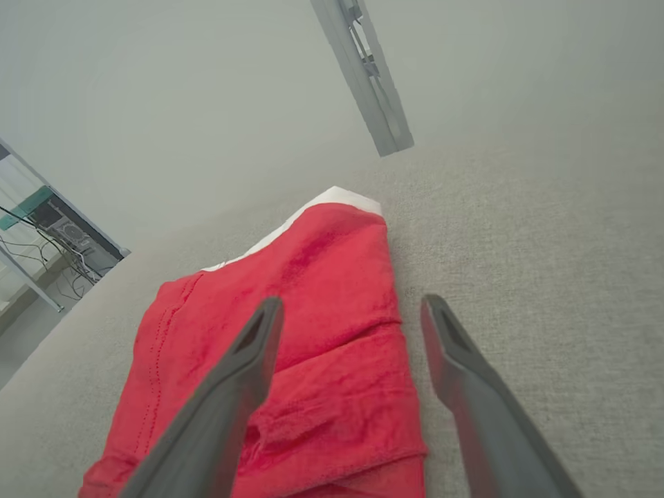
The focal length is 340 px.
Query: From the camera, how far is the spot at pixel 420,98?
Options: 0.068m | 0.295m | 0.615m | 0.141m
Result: 0.615m
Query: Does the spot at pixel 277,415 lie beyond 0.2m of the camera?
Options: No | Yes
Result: No
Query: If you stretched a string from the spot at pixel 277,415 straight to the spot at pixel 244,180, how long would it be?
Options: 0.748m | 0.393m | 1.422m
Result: 0.748m
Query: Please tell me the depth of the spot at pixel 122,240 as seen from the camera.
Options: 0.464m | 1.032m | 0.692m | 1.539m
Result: 1.032m
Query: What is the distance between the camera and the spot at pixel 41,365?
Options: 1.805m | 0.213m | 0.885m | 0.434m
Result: 0.434m
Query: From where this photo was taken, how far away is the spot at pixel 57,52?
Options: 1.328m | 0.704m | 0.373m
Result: 0.704m
